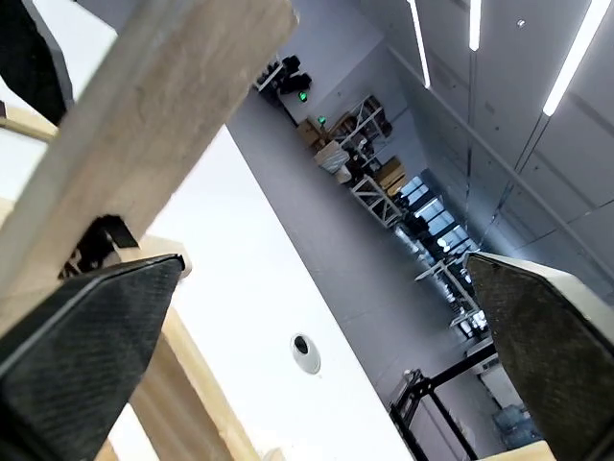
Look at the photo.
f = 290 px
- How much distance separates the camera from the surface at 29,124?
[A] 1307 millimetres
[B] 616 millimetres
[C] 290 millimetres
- [C]
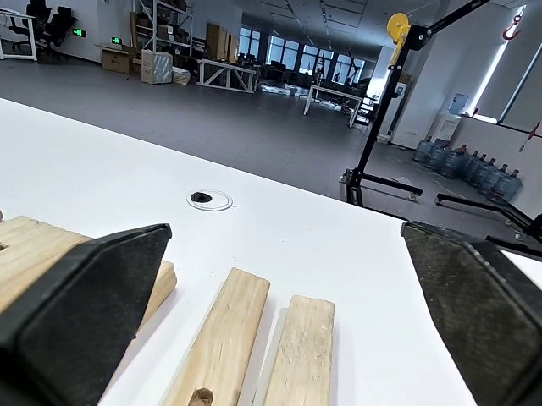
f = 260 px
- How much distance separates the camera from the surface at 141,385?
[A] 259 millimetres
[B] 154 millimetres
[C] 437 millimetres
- [B]
